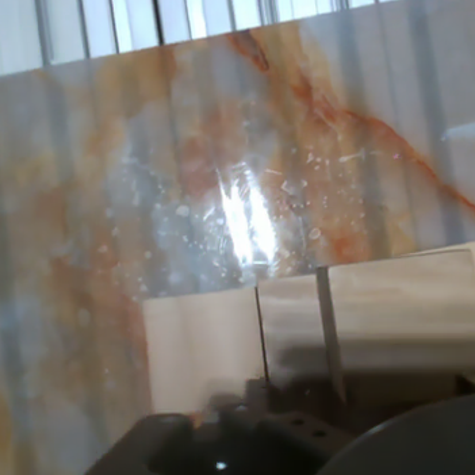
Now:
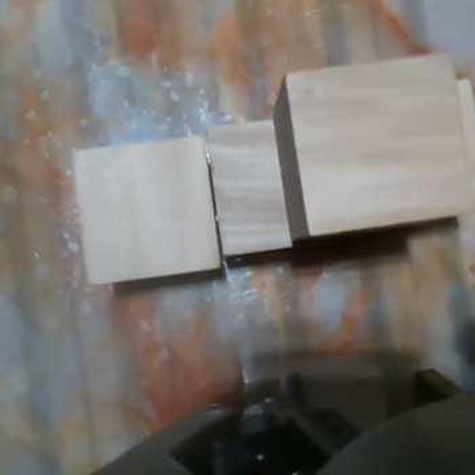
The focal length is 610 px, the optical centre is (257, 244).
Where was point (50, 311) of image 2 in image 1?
[116, 423]
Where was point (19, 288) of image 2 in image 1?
[90, 402]
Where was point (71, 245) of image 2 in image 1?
[136, 364]
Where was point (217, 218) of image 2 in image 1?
[265, 356]
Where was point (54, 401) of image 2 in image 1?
out of view
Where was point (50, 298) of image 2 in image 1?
[117, 411]
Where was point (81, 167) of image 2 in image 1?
[150, 313]
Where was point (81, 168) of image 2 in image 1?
[150, 314]
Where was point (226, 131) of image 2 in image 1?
[275, 284]
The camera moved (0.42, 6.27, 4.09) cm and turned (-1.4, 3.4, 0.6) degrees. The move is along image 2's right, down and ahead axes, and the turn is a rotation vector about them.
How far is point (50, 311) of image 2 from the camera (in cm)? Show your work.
Match in image 1: (116, 423)
Lens distortion: small
Corrected for the turn = (116, 423) rotated by (1.4, -3.4, -0.6) degrees = (80, 411)
Shift in y = 411 - 311 = 100 px
Pixels from centre = 411 - 244 = 167 px
Depth = (focal length · move down - pixels from centre · move ahead) / shift = (610 · 6.27 - 167 · 4.09) / 100 = (3824.7 - 683.03) / 100 = 3141.67 / 100 = 31.4 cm
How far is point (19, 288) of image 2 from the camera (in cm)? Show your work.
Match in image 1: (90, 402)
Lens distortion: small
Corrected for the turn = (90, 402) rotated by (1.4, -3.4, -0.6) degrees = (53, 391)
Shift in y = 391 - 288 = 103 px
Pixels from centre = 391 - 244 = 147 px
Depth = (focal length · move down - pixels from centre · move ahead) / shift = (610 · 6.27 - 147 · 4.09) / 103 = (3824.7 - 601.23) / 103 = 3223.47 / 103 = 31.3 cm
